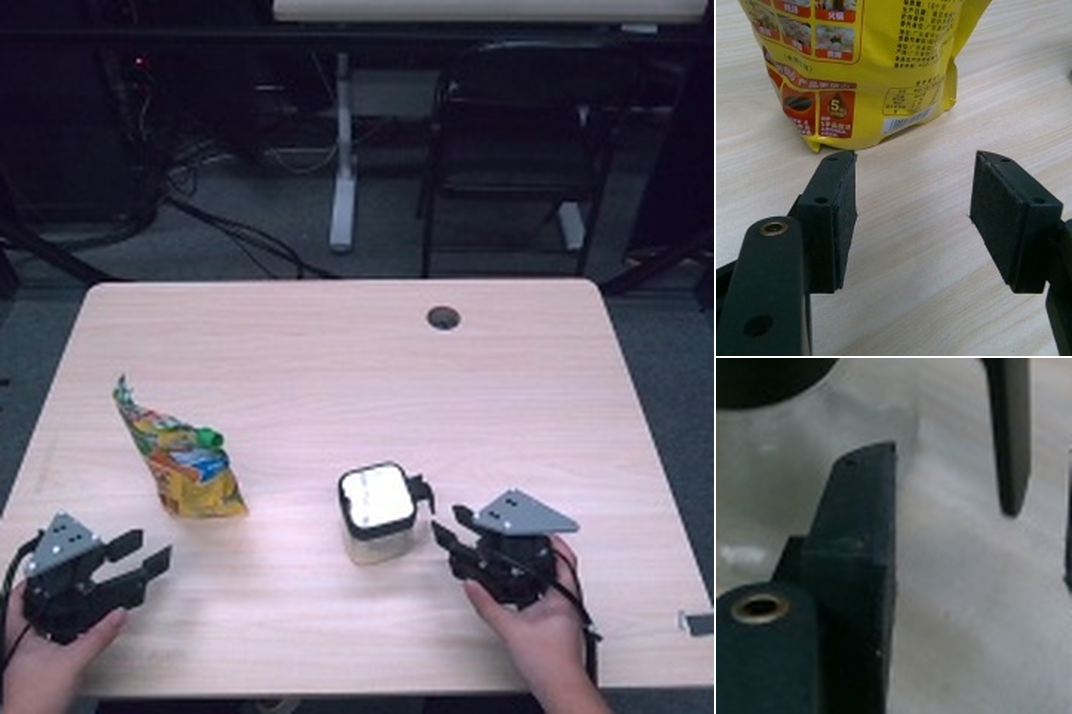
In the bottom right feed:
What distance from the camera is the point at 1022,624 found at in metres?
0.16

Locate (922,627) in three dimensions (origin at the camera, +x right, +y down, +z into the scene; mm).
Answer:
(7, 21, 161)

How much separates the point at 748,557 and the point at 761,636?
107mm

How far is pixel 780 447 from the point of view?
0.627ft

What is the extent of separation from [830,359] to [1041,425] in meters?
0.10

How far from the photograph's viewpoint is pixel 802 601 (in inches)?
2.82

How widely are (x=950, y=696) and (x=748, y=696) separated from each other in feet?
0.32

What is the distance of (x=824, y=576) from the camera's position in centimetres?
7.3

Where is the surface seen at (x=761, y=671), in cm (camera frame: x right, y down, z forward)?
(-1.2, 1.2, 6.3)

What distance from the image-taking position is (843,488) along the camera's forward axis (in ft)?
0.29

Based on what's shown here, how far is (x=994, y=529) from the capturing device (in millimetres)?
174

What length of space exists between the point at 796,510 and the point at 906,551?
0.03m

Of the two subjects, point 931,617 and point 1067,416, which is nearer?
point 931,617

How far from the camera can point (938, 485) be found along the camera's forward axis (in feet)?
0.60

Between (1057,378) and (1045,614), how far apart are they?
0.261 ft

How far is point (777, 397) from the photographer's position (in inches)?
4.15

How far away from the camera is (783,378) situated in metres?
0.10

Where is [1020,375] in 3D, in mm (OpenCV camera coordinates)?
(23, -29, 120)
